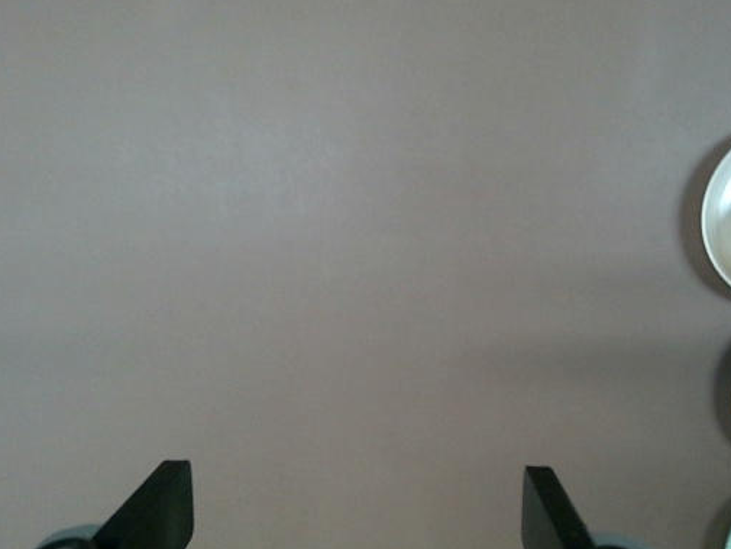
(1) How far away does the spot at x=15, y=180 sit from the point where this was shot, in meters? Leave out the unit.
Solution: 0.672
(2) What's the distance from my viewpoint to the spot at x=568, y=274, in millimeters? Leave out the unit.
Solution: 616
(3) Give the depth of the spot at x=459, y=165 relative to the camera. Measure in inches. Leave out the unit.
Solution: 24.3
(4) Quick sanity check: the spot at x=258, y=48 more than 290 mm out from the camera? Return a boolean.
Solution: True
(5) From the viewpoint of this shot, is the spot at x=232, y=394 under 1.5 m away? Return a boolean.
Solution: True
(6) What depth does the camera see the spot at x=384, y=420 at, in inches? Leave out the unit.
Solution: 25.8
